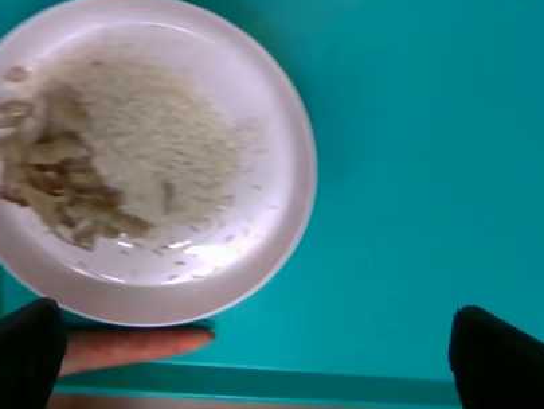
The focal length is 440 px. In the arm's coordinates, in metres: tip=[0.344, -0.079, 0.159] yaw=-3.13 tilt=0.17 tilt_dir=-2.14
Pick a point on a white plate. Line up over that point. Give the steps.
White plate: at (145, 285)
Spot straight below the gripper: (230, 142)
Error right in the picture ≈ -0.053 m
Error up in the picture ≈ -0.092 m
Picture right, in the arm's axes = (cos(yaw), sin(yaw)) = (cos(-3.13), sin(-3.13)) = (-1.000, -0.012)
Picture up, in the arm's axes = (-sin(yaw), cos(yaw)) = (0.012, -1.000)
Move = error right × picture right + error up × picture up = -0.053 × (-1.000, -0.012) + (-0.092) × (0.012, -1.000) = (0.052, 0.093) m
Target = tip + move = (0.344, -0.079) + (0.052, 0.093) = (0.396, 0.014) m
Length of the move = √(0.052² + 0.093²) = 0.107 m
Already lined up (within 0.02 m)? 0.107 ≥ 0.02, so no
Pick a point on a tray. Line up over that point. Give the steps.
Tray: at (477, 51)
Spot straight below the gripper: (230, 142)
Error right in the picture ≈ 0.140 m
Error up in the picture ≈ 0.050 m
Picture right, in the arm's axes = (cos(yaw), sin(yaw)) = (cos(-3.13), sin(-3.13)) = (-1.000, -0.012)
Picture up, in the arm's axes = (-sin(yaw), cos(yaw)) = (0.012, -1.000)
Move = error right × picture right + error up × picture up = 0.140 × (-1.000, -0.012) + 0.050 × (0.012, -1.000) = (-0.139, -0.052) m
Target = tip + move = (0.344, -0.079) + (-0.139, -0.052) = (0.205, -0.131) m
Length of the move = √((-0.139)² + (-0.052)²) = 0.148 m
Already lined up (within 0.02 m)? 0.148 ≥ 0.02, so no
